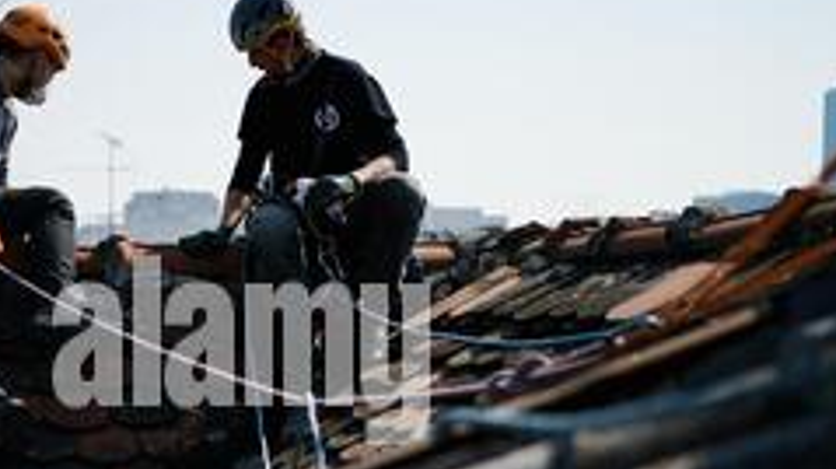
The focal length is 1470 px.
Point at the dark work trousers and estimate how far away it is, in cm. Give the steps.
Location: (355, 246)
Edges: (250, 281), (424, 208)
Size in pixels = sqrt((424 - 250)**2 + (281 - 208)**2) = 189 px
True size ~ 59.8 cm
Depth = focal length * true size / size in pixels = 1470 * 59.8 / 189 = 465.1 cm
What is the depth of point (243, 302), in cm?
474.6
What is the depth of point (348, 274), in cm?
474.1
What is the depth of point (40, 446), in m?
4.308
